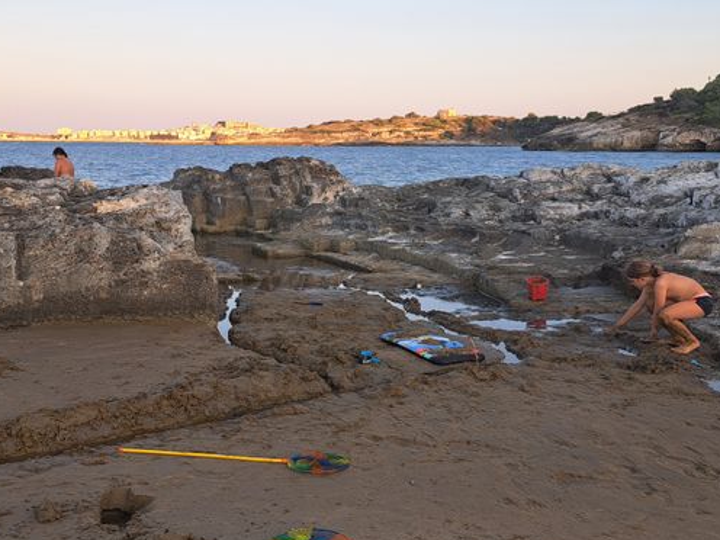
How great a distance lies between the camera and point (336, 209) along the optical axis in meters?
21.4

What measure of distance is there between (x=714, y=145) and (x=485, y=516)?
218 ft

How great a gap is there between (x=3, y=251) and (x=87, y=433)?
3962 mm

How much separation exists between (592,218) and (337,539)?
15.6 metres

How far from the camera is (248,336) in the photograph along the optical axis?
31.3 feet

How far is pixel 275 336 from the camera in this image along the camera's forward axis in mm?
9541

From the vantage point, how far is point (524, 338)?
381 inches

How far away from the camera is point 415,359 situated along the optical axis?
888 centimetres

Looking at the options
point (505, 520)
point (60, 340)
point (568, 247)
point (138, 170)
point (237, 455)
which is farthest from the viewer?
point (138, 170)

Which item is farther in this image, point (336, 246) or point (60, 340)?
point (336, 246)

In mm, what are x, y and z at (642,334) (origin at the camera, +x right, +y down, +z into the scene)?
(3536, 804, 10028)

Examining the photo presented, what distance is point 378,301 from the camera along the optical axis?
11.8 m

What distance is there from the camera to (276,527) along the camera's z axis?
4.75 m

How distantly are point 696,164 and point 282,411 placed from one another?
1904 cm

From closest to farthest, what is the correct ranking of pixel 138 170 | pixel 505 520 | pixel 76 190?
pixel 505 520 → pixel 76 190 → pixel 138 170

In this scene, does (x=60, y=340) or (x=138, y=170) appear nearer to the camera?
(x=60, y=340)

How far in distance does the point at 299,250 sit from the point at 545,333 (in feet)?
26.4

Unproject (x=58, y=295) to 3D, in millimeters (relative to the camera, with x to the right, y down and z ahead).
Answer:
(-3720, 311, 9598)

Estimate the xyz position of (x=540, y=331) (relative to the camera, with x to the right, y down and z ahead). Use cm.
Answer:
(235, 80, 1040)

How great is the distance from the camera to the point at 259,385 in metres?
7.52

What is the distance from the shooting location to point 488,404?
24.4ft

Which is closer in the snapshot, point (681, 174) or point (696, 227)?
point (696, 227)

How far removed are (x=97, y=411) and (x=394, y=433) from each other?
2523 mm
